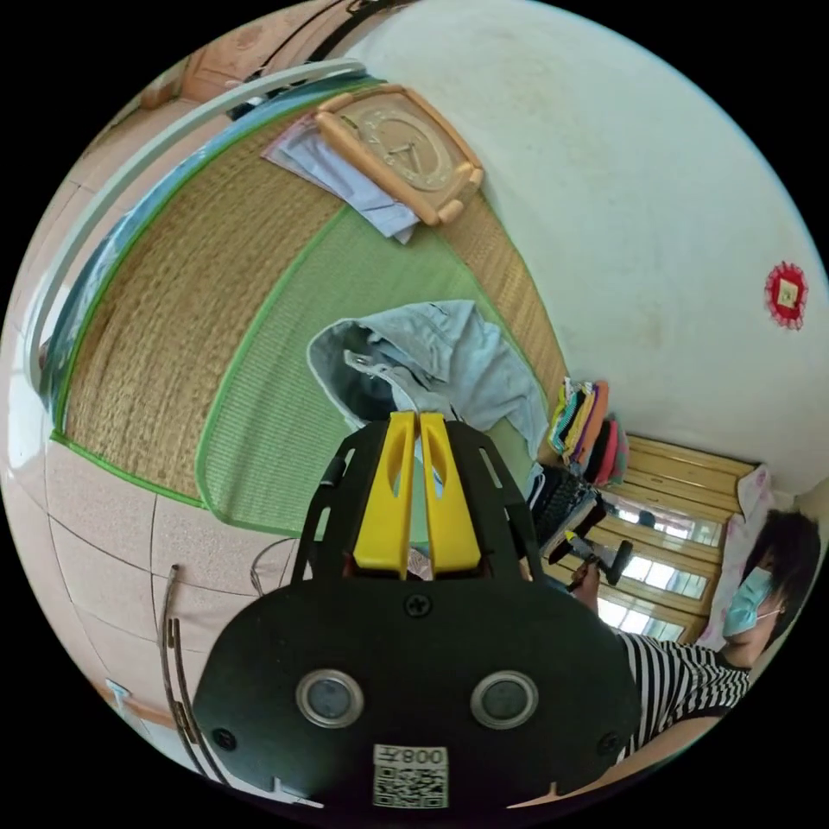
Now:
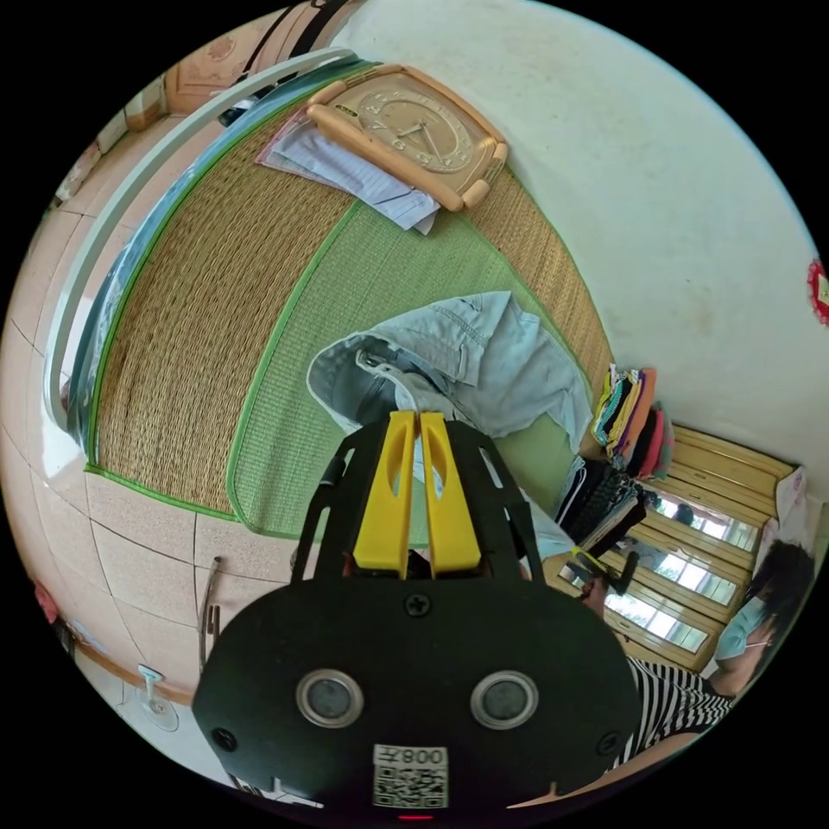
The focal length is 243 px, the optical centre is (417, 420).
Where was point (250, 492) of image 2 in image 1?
[220, 476]
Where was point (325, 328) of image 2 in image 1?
[307, 317]
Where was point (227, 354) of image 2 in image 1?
[211, 330]
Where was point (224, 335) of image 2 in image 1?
[210, 311]
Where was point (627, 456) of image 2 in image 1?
[583, 463]
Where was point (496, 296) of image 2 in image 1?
[462, 304]
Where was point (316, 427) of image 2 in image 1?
[291, 411]
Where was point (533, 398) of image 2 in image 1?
[493, 402]
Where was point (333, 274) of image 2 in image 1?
[319, 268]
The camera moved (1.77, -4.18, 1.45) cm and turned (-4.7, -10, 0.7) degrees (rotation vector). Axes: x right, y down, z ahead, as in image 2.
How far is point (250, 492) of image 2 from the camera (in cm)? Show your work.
Match in image 1: (220, 476)
Lens distortion: too large to triangulate
Depth by eye ≈ 25.4 cm
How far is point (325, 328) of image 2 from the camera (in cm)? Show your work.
Match in image 1: (307, 317)
Lens distortion: too large to triangulate
Depth by eye ≈ 26.6 cm
